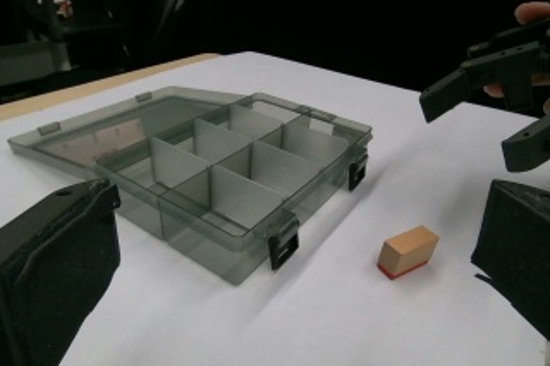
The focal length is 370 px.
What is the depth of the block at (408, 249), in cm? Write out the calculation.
Real size ≈ 4.4 cm
Opposite edges: (378, 265), (438, 235)
Size in pixels = √((438 - 378)² + (265 - 235)²) = 67 px
Depth = focal length · real size / size in pixels = 370 · 4.4 / 67 = 24.3 cm
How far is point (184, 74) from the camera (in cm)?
55.4
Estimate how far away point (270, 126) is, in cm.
34.0
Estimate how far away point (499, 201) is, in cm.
8.5
